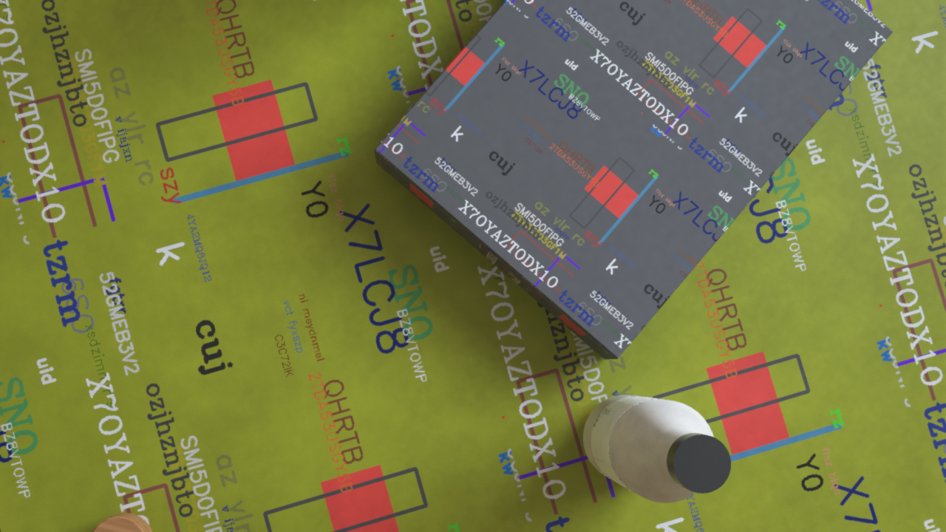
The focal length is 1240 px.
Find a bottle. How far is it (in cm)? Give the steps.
Position in the image: (655, 448)
Endpoints: (635, 492), (680, 403)
Size in the image = sqrt((680 - 635)**2 + (492 - 403)**2) = 100 px
Real size ~ 5.8 cm
Distance from the camera = focal length * real size / size in the image = 1240 * 5.8 / 100 = 71.9 cm
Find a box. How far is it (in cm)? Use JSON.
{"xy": [620, 139], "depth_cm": 82.6}
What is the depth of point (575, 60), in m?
0.829
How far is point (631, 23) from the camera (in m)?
0.833
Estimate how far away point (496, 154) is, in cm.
82.1
